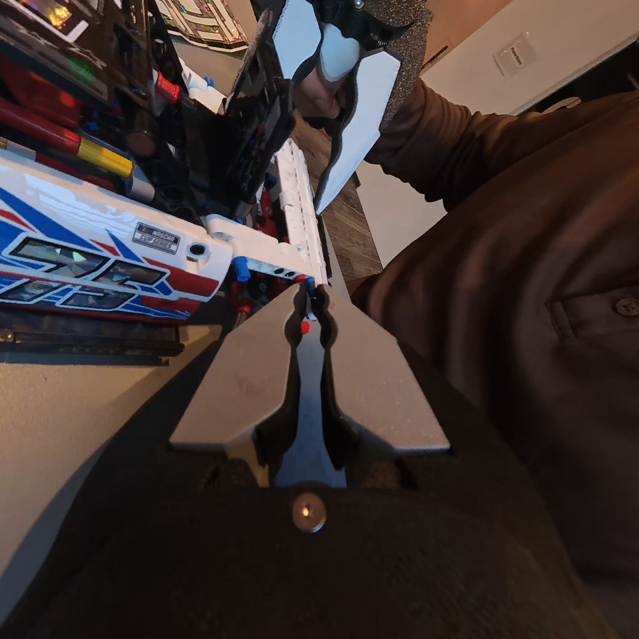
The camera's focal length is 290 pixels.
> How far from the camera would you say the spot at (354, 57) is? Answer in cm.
Approx. 18.3 cm.
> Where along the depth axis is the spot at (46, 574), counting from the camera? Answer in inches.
Approx. 1.8 in.
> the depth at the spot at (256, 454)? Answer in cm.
Approx. 6.9 cm.
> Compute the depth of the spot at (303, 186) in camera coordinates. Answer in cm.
Approx. 17.2 cm.
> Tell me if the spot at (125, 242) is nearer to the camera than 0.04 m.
No.
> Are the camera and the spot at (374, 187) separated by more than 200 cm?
Yes.
